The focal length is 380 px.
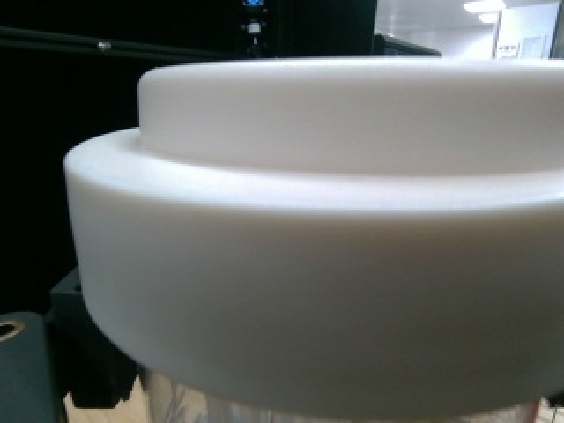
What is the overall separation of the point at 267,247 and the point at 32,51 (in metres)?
1.041

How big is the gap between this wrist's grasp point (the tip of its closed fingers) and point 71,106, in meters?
1.023

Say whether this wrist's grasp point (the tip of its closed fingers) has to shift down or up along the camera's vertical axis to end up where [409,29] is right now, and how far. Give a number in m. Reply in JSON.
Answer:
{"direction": "up", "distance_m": 1.932}

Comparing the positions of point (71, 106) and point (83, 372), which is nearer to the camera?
point (83, 372)

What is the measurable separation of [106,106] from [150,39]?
24.1 centimetres

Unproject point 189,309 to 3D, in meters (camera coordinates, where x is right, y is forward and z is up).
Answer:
(-0.014, 0.057, -0.015)

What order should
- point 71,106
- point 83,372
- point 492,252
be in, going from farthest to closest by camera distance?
point 71,106 > point 83,372 > point 492,252

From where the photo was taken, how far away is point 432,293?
51 millimetres

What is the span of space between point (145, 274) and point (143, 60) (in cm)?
111.6

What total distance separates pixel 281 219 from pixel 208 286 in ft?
0.050

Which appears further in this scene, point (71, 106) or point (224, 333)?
point (71, 106)

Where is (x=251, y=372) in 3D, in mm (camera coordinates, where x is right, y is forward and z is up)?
(-5, 57, -24)

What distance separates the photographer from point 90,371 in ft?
0.293

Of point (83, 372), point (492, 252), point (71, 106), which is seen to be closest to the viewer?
point (492, 252)

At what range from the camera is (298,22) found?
4.614 feet

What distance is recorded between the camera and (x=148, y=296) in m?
0.060

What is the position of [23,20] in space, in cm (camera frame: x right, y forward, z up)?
(-56.2, 83.6, 41.6)

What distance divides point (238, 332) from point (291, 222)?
0.019 meters

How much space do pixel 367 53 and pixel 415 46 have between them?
367 mm

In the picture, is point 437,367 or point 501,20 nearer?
point 437,367

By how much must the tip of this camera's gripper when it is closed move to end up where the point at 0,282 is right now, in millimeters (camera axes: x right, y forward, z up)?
(-665, 783, -160)

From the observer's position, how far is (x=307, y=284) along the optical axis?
0.169 ft

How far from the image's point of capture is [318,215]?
4.9cm

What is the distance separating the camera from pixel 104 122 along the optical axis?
101.6 cm

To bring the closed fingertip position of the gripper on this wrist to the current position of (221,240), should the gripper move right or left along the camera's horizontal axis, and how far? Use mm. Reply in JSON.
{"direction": "left", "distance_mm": 19}

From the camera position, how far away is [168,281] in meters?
0.057

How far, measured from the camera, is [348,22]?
1297 mm
